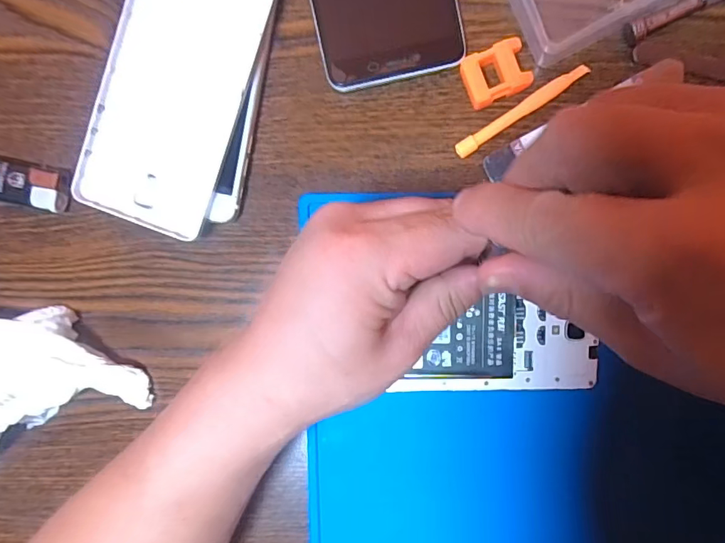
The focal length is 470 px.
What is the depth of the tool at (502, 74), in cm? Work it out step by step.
Edge pixels: (468, 100), (533, 72)
True span across the line of sight: about 3.8 cm
Span in pixels = sqrt((533 - 468)^2 + (100 - 72)^2) = 71 px
Distance from the camera = focal length * true span / span in pixels = 470 * 3.8 / 71 = 25.2 cm
